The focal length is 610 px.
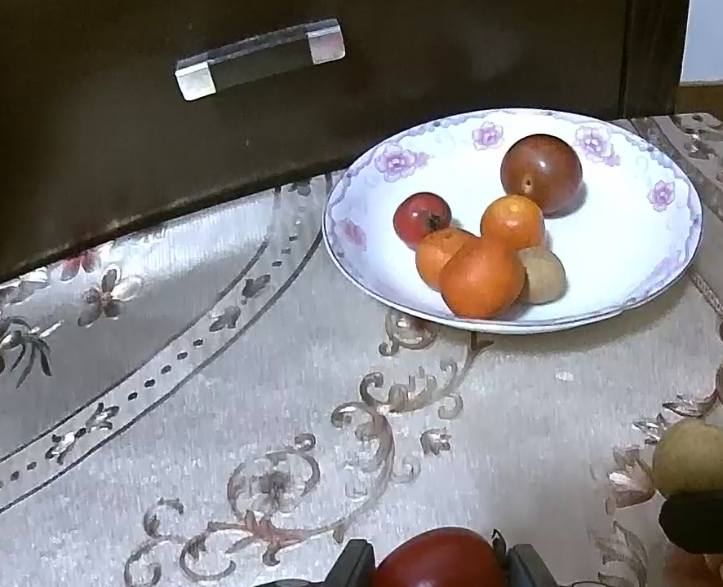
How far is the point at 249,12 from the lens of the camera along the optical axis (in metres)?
0.30

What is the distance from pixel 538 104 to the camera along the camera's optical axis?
369mm

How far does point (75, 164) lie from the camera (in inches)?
13.02

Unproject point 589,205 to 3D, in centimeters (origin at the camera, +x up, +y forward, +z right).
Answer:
(5.0, 30.5, 11.8)

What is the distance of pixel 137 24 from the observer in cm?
28.9

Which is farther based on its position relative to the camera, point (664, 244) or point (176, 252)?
point (176, 252)

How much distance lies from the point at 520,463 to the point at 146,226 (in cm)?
27.3

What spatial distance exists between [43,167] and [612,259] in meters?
0.32

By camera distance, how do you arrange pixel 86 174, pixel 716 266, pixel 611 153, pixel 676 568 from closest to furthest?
pixel 676 568 → pixel 716 266 → pixel 611 153 → pixel 86 174

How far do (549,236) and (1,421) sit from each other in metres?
0.30

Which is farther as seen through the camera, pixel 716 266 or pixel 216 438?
pixel 716 266

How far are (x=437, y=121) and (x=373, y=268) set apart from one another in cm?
11.6

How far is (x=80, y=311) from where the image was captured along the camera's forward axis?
32.8cm

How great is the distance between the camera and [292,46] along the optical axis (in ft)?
0.99

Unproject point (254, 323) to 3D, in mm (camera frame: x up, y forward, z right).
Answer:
(-13, 293, -52)

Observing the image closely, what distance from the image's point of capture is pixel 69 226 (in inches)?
13.97

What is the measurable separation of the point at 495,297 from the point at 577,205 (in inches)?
4.38

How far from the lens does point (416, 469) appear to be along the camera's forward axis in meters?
0.22

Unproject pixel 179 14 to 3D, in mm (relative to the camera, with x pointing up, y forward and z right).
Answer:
(152, 292, -99)

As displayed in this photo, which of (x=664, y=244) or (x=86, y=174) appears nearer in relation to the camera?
(x=664, y=244)

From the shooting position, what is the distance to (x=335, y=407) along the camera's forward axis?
0.25 meters

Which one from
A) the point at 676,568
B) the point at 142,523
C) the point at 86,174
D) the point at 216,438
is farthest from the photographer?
the point at 86,174

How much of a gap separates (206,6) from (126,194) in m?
0.12
